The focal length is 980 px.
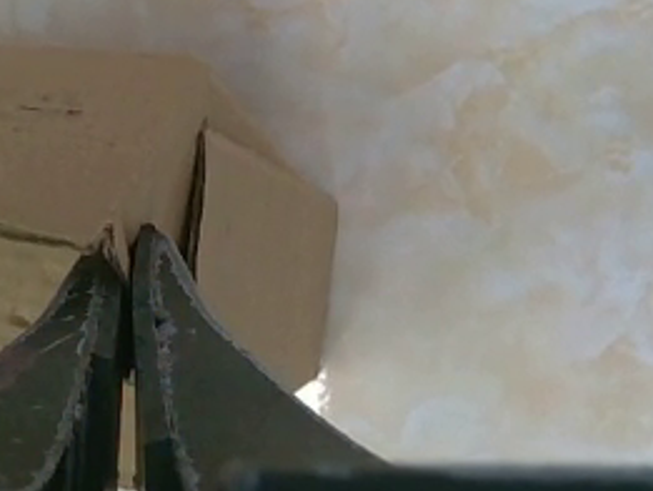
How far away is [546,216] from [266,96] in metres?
0.100

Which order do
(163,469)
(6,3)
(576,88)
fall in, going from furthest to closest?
(6,3) → (576,88) → (163,469)

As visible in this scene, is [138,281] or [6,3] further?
[6,3]

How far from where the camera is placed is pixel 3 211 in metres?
0.156

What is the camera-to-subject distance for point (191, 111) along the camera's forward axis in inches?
7.11

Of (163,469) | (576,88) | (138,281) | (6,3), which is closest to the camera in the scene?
(163,469)

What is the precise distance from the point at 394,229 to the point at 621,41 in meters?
0.094

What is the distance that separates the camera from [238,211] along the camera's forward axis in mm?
212

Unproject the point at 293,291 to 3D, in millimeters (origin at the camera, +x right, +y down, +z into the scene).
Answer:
(-10, 13, 285)

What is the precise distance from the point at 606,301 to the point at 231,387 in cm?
26.1

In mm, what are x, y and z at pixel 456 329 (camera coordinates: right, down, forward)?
(41, 27, 342)

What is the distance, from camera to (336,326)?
0.347m

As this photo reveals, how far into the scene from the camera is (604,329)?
33.6 cm

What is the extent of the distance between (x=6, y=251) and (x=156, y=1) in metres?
0.210

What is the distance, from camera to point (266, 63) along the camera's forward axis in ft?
1.122

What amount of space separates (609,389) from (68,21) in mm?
223

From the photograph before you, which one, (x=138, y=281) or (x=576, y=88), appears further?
(x=576, y=88)

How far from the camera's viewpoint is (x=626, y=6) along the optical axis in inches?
12.80

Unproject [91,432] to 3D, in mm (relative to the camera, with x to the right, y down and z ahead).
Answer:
(-19, 15, 79)

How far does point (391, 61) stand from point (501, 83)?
3.6 cm

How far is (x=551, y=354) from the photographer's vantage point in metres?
0.339

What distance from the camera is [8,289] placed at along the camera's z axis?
0.519 ft
